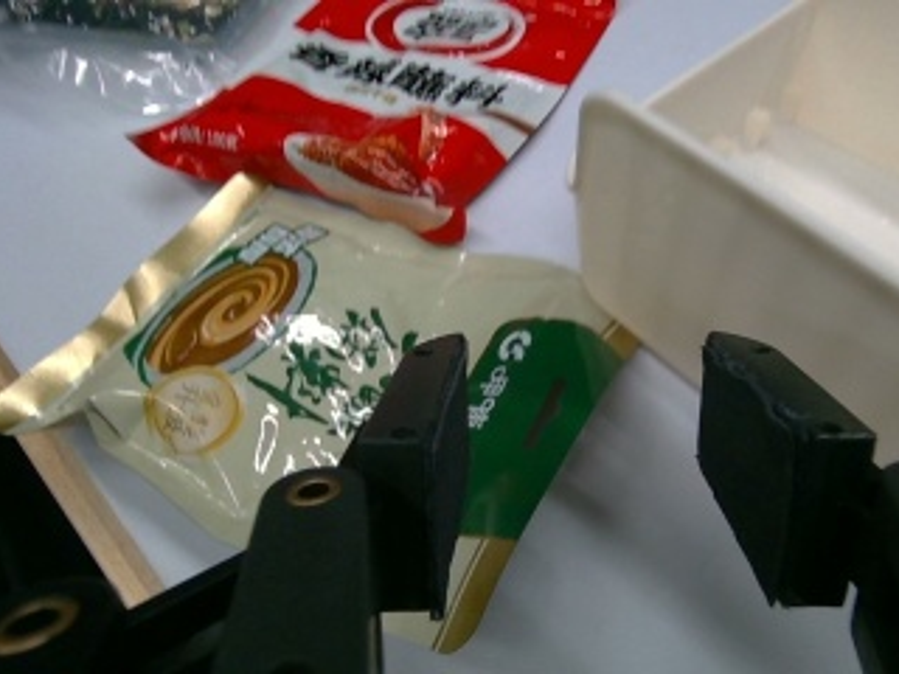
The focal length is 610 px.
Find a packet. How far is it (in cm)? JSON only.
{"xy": [228, 366], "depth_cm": 19.1}
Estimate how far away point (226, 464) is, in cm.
17.7
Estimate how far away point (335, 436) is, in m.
0.18
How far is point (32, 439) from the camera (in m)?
0.21
